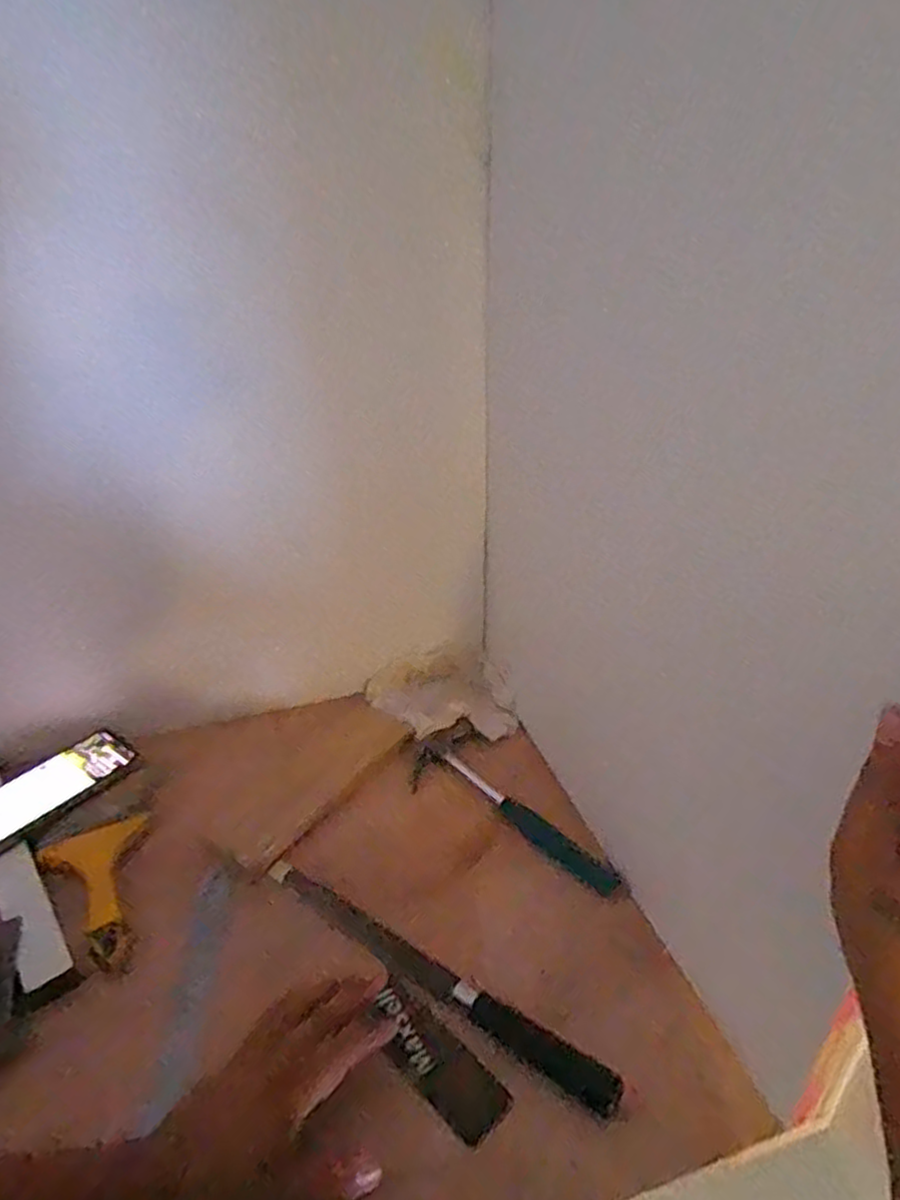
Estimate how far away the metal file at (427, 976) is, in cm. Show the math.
Edge pixels: (269, 870), (620, 1104)
True size ≈ 33.1 cm
Apparent size = sqrt((620 - 269)^2 + (1104 - 870)^2) = 422 px
Focal length ≈ 700 px
Distance from the camera = focal length * true size / apparent size = 700 * 33.1 / 422 = 54.9 cm
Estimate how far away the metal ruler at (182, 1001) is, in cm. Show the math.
Edge pixels: (222, 864), (153, 1131)
True size ≈ 21.4 cm
Apparent size = sqrt((222 - 153)^2 + (1131 - 864)^2) = 276 px
Distance from the camera = focal length * true size / apparent size = 700 * 21.4 / 276 = 54.3 cm
